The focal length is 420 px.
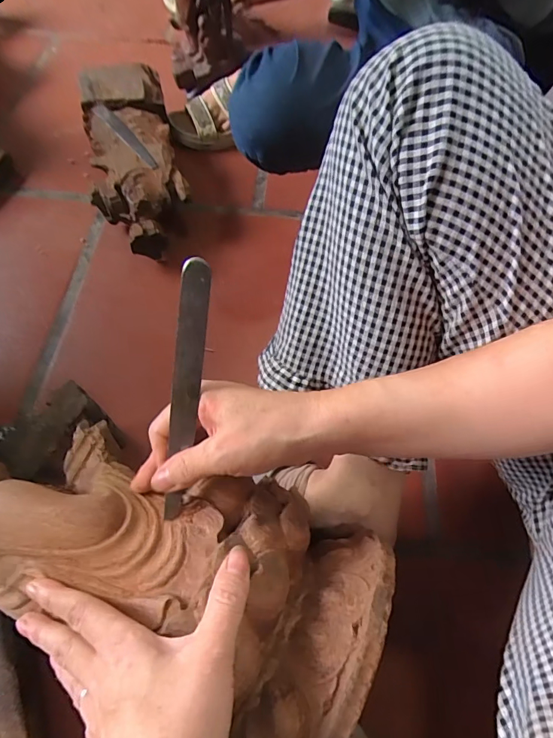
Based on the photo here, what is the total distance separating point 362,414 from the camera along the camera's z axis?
10.35 inches

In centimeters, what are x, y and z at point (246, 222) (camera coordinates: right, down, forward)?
(-5.1, -24.9, 71.9)

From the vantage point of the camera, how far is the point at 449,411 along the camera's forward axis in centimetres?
26.7

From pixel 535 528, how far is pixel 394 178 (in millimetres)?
317

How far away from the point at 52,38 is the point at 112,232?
0.631 meters

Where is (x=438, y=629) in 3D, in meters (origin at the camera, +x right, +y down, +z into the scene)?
(0.177, 0.285, 0.461)

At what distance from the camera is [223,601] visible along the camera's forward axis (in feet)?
0.777

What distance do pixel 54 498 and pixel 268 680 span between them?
18.2 cm

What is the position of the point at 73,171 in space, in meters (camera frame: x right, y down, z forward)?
(-0.357, -0.348, 0.743)

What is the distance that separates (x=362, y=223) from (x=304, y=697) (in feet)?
0.981

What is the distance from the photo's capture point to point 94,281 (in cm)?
63.1

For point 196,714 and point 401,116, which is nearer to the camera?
point 196,714

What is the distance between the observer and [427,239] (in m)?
0.284

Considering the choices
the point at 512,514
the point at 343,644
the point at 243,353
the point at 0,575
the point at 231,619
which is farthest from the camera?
the point at 243,353

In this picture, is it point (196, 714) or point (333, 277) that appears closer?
point (196, 714)

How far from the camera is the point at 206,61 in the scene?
744mm

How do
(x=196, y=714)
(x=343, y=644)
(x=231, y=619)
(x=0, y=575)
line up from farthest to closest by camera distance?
(x=0, y=575), (x=343, y=644), (x=231, y=619), (x=196, y=714)

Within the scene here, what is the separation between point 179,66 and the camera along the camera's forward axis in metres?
0.773

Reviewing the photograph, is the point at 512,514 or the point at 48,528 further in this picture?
the point at 512,514

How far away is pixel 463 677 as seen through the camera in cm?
43.8

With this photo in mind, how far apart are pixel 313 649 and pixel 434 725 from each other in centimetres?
27.9

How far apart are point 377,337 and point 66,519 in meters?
0.250

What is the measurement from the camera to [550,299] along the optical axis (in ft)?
0.954
